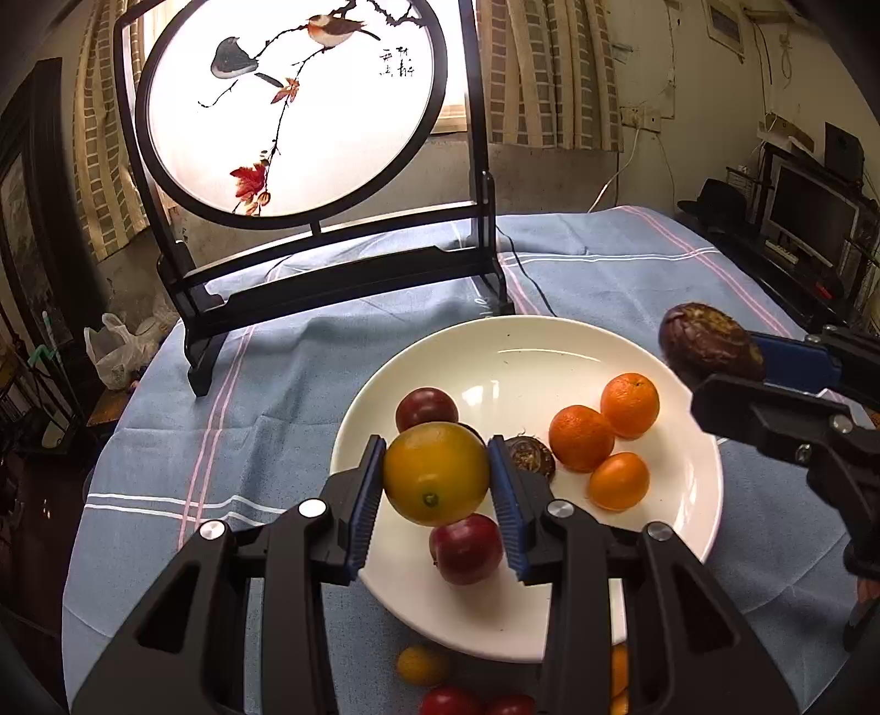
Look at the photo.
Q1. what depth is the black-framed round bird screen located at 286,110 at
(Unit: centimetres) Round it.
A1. 22

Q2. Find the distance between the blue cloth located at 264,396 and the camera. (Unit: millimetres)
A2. 285

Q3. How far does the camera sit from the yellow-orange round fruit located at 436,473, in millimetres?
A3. 96

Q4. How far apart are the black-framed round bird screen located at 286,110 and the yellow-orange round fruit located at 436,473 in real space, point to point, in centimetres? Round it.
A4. 31

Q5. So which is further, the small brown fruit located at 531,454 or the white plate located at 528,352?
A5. white plate

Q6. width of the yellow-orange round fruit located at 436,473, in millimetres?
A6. 34

